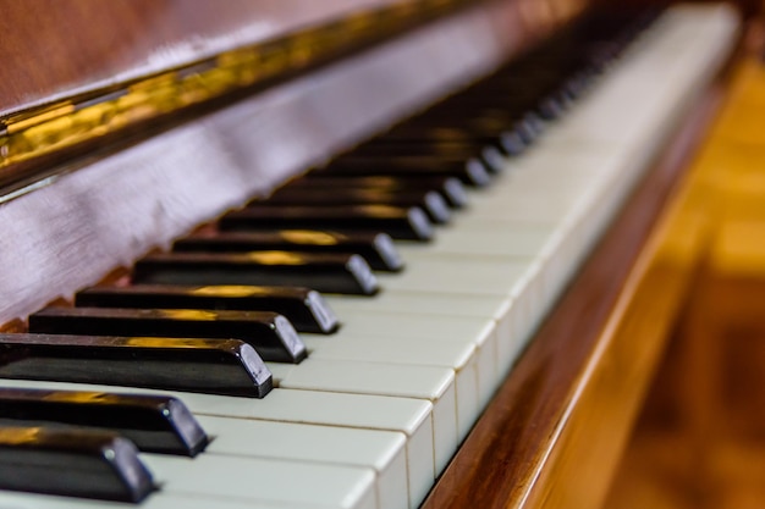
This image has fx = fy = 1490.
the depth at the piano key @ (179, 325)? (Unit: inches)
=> 17.8 inches.
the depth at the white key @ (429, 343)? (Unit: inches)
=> 18.2 inches.
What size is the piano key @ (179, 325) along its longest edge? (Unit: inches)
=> 3.2 inches.
